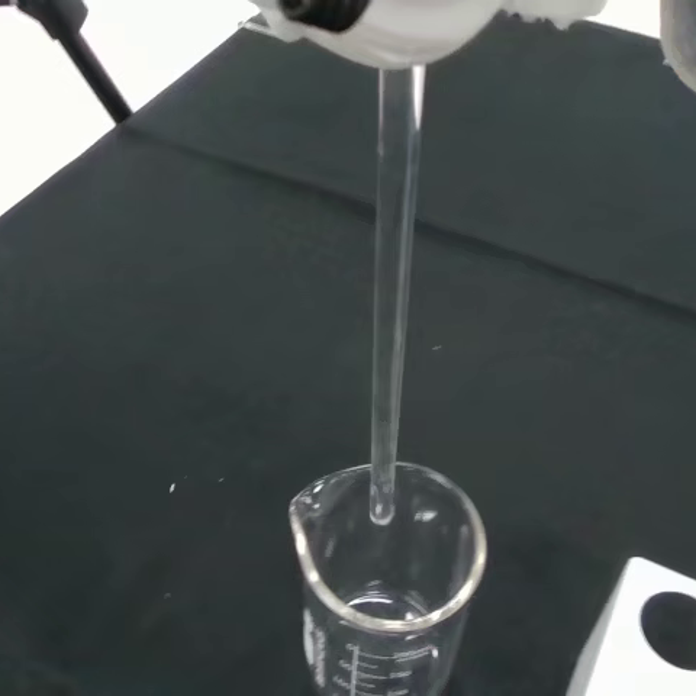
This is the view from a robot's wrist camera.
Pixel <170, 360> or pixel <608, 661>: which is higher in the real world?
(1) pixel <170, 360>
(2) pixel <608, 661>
(2) pixel <608, 661>
